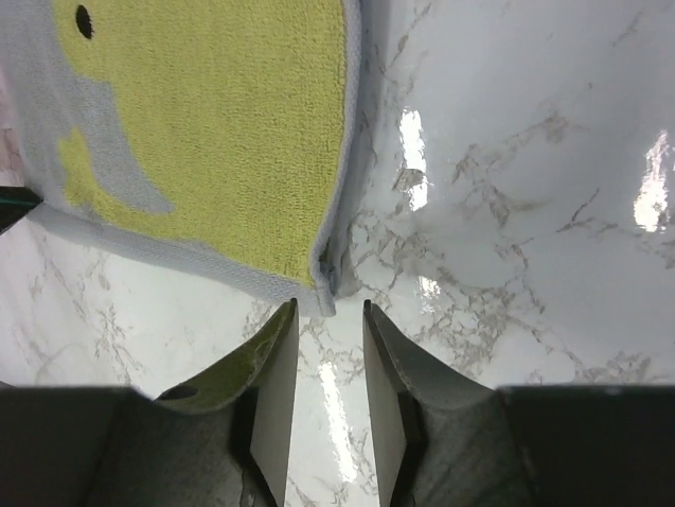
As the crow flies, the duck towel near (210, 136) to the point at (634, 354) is 18.0 cm.
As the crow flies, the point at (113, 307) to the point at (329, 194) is 22.3 cm.
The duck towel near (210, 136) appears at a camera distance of 18.1 cm.
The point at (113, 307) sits 30.1 cm from the camera.
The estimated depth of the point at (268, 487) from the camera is 7.8 cm.
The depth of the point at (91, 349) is 34.8 cm.
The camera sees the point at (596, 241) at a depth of 12.7 cm.
